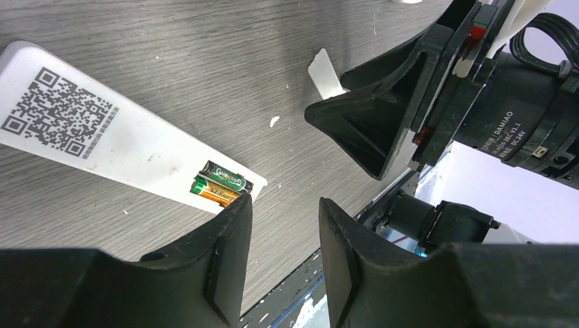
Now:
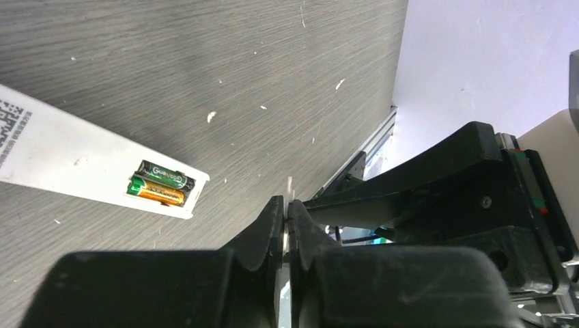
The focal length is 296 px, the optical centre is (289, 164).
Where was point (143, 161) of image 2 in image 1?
[208, 162]
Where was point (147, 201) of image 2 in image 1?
[206, 201]
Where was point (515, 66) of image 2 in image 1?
out of view
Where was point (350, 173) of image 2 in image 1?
[402, 189]
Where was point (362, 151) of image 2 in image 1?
[415, 168]
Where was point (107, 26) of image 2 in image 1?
[190, 27]
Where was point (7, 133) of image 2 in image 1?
[96, 126]
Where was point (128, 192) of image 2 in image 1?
[191, 191]
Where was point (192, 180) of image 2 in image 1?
[251, 184]
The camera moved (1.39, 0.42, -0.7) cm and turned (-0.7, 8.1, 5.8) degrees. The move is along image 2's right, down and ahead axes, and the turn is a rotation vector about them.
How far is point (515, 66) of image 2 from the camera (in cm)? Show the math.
Match in image 1: out of view, so can't triangulate
Estimated depth ≈ 53.7 cm
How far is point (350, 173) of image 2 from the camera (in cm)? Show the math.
Match in image 1: (402, 189)
Lens distortion: small
Corrected for the turn = (402, 189) rotated by (0.7, -8.1, -5.8) degrees = (358, 175)
Disparity in x = 358 − 350 = 8 px, too small to triangulate
Estimated depth ≈ 52.6 cm
